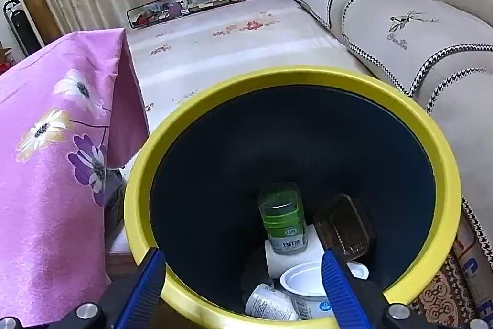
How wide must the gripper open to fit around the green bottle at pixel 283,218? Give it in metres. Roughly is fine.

0.05 metres.

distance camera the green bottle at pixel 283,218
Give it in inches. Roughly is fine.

13 inches.

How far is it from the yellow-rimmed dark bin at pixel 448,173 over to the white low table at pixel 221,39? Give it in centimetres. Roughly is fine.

158 centimetres.

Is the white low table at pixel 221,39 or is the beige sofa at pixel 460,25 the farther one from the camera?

The white low table.

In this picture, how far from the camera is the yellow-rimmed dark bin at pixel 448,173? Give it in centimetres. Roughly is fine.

15 centimetres.

